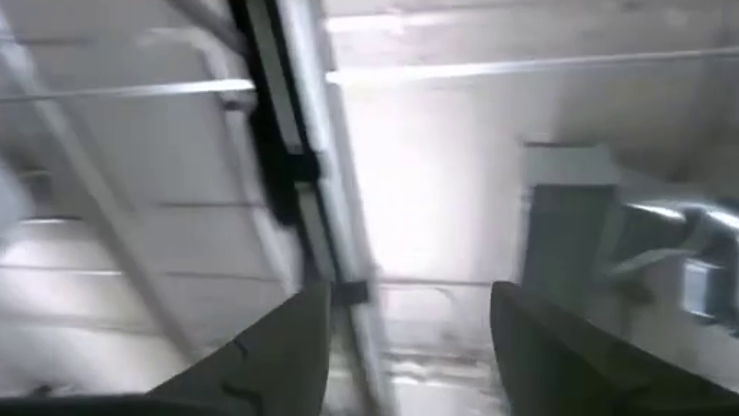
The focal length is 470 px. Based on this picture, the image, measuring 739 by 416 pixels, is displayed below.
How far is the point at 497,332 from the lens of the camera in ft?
0.326

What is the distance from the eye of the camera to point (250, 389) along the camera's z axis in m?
0.059

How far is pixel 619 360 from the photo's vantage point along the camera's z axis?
0.220ft

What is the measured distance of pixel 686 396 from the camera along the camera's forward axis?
5.7cm

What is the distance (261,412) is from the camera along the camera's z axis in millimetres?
57

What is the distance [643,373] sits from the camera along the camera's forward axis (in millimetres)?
63

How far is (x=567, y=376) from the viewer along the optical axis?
0.233 ft
